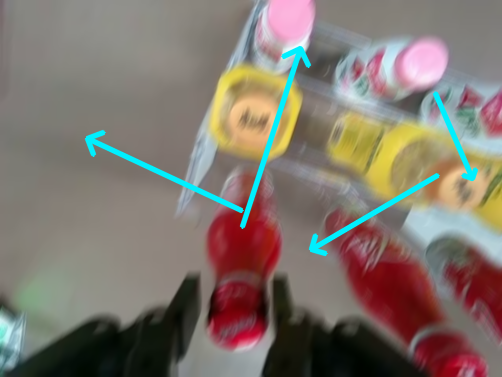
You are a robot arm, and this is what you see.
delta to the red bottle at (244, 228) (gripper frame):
right: 0.3 centimetres, up: 2.7 centimetres, forward: 2.6 centimetres
